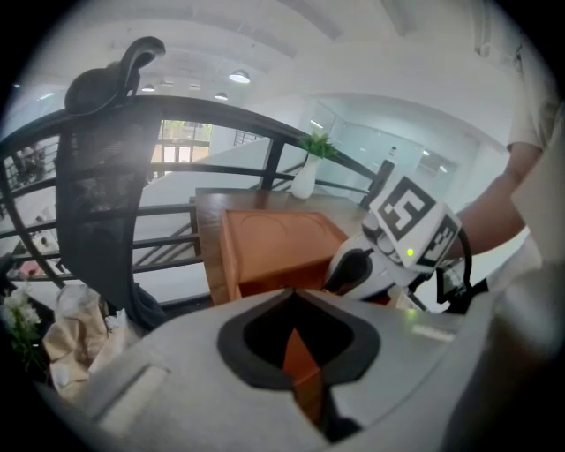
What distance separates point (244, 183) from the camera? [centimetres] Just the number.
206.5
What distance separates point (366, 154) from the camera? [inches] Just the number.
133.4
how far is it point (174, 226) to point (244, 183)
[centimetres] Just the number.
137.7
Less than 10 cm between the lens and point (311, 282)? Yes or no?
No
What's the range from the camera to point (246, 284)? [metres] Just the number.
0.145
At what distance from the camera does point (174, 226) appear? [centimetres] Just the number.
179.2
